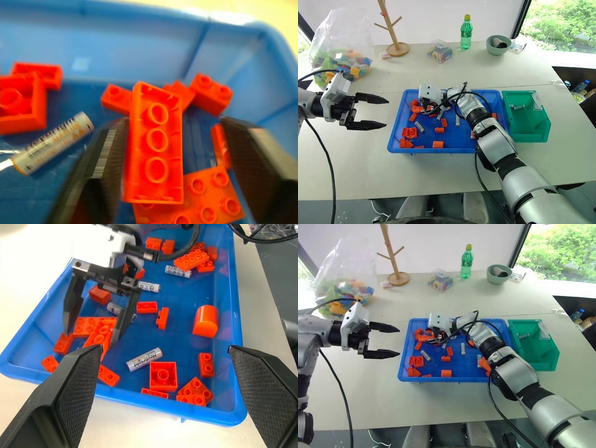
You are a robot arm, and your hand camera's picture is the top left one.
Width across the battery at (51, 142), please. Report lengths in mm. It measures about 15 millimeters.
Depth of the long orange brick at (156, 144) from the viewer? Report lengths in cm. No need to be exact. It's 10 centimeters away.
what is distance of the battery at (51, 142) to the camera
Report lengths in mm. Approximately 115 millimeters.
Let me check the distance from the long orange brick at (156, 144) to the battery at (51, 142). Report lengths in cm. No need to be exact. roughly 7 centimeters
